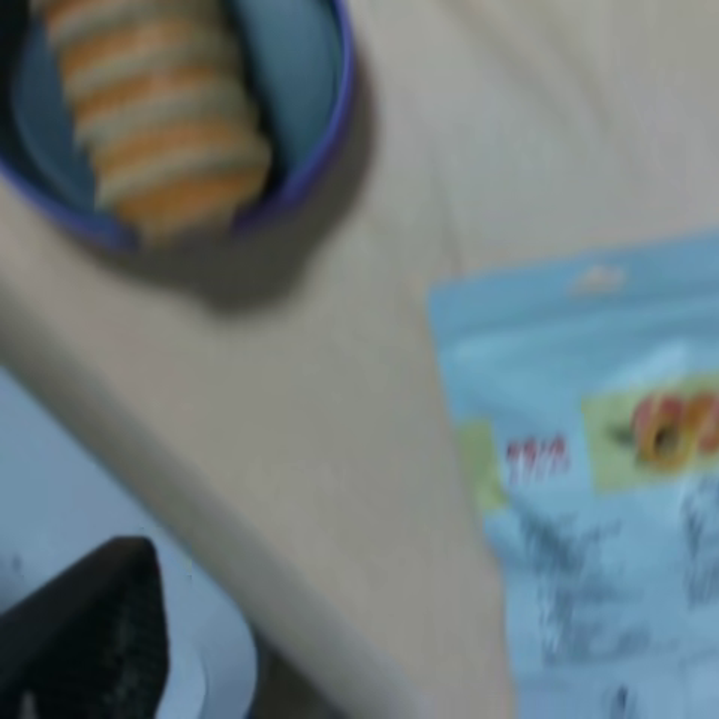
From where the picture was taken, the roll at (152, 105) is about 12 in away.
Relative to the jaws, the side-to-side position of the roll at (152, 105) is 4 in to the left.
